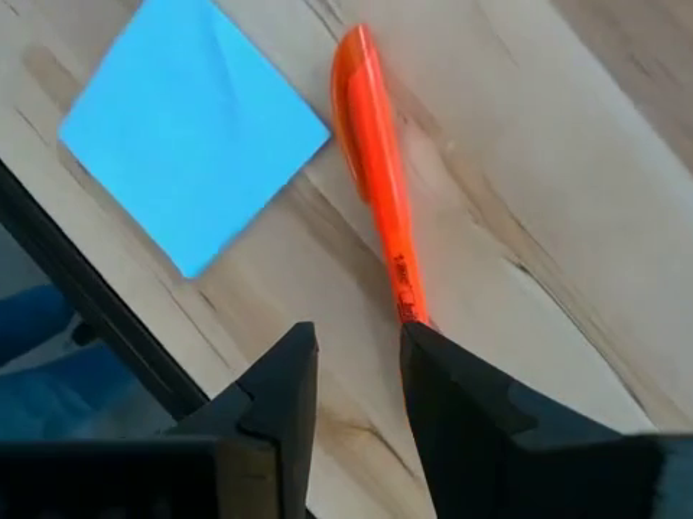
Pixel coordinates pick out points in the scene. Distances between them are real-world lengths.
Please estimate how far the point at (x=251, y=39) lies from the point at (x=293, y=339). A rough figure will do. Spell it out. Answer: eleven centimetres
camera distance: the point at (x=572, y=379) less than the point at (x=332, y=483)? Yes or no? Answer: yes
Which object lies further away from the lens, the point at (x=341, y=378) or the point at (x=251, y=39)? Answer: the point at (x=341, y=378)
